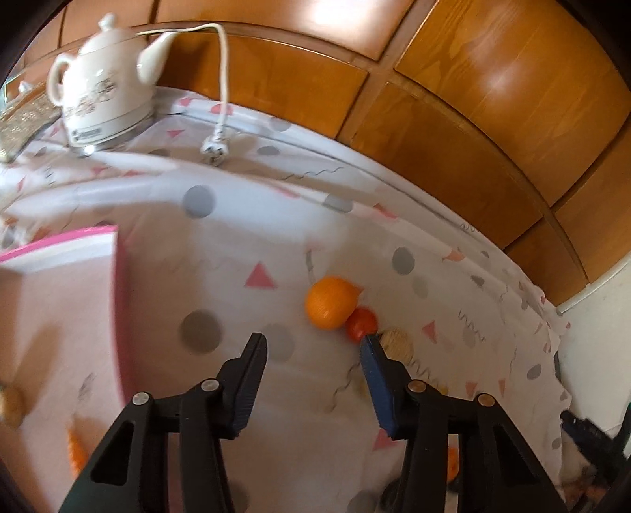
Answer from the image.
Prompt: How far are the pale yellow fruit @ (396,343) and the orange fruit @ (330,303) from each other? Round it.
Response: around 7 centimetres

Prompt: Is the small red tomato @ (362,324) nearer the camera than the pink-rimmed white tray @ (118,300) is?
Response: no

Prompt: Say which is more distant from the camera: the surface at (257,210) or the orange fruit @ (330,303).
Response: the surface at (257,210)

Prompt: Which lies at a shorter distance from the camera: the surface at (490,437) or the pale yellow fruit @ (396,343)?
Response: the surface at (490,437)

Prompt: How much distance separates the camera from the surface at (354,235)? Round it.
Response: around 25 centimetres

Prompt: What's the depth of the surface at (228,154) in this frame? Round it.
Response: around 24 centimetres

